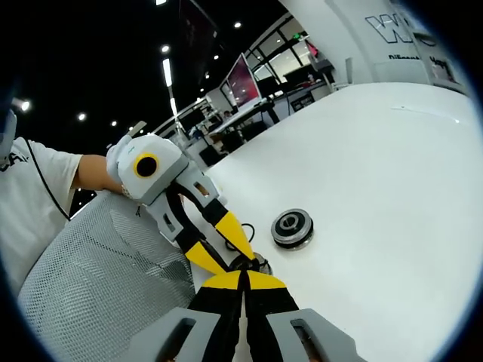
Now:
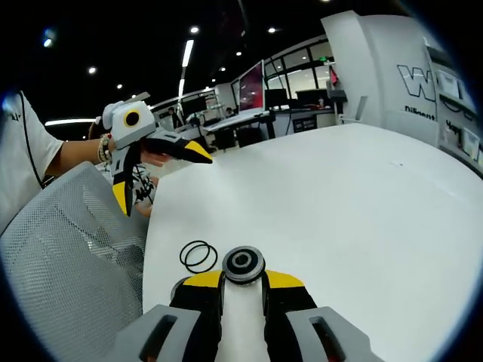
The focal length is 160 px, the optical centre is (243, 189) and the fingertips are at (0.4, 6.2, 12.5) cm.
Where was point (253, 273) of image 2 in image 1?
[303, 232]
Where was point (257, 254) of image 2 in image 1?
[304, 214]
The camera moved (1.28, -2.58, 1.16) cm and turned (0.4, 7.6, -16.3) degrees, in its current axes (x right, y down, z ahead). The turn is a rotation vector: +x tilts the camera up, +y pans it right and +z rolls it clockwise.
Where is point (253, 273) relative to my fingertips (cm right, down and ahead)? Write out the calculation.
Match in image 1: (303, 232)
Lens distortion: too large to triangulate
Depth by eye ≈ 13.2 cm
Right of the camera ≈ 0.9 cm
Down from the camera ≈ 7.7 cm
From the fingertips = (right, down, depth) − fingertips = (0.9, 7.7, 13.2) − (0.4, 6.2, 12.5) = (0.5, 1.5, 0.7) cm
Would closing now pinch that exact spot? maybe
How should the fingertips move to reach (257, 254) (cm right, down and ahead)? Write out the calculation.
Match in image 1: (304, 214)
Lens distortion: too large to triangulate
Depth by eye ≈ 14.7 cm
Right of the camera ≈ 1.4 cm
Down from the camera ≈ 6.3 cm
From the fingertips = (right, down, depth) − fingertips = (1.4, 6.3, 14.7) − (0.4, 6.2, 12.5) = (1.0, 0.1, 2.2) cm
Would closing now pinch that exact spot? no
